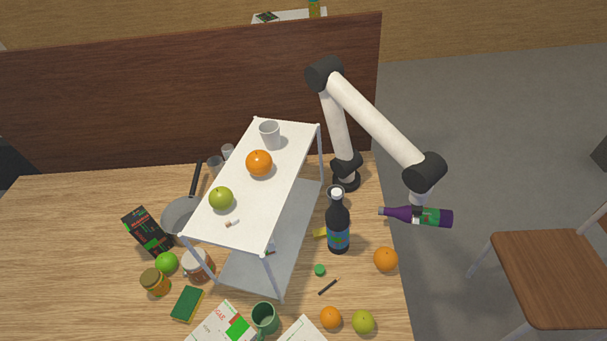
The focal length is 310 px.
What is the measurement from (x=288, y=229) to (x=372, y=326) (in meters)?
0.42

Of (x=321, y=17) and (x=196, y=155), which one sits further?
(x=196, y=155)

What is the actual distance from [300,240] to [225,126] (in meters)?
0.64

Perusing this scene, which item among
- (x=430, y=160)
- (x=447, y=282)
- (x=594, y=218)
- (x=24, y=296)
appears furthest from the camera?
(x=447, y=282)

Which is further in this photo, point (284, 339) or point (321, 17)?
point (321, 17)

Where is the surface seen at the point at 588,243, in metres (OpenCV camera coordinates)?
(1.311, 0.335, 1.408)

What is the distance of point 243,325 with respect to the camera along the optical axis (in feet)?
2.95

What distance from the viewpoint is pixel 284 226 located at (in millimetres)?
1128

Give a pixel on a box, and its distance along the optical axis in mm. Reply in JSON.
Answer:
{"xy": [147, 231], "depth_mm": 1014}

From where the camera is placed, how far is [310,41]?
109.8 cm

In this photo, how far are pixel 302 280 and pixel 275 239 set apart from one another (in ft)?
0.58

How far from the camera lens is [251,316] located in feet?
2.81

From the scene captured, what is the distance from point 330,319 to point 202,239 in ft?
1.38

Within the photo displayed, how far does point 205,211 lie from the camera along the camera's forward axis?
32.73 inches

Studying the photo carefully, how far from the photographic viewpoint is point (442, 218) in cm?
97.4

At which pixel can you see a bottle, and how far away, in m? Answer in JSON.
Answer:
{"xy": [337, 224], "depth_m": 0.906}

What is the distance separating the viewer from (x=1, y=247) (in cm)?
121.3

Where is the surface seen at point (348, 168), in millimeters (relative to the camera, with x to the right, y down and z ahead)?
(165, -6, 1123)

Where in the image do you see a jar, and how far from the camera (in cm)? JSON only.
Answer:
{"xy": [196, 267], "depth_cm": 95.6}

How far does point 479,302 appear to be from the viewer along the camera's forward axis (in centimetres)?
170.9
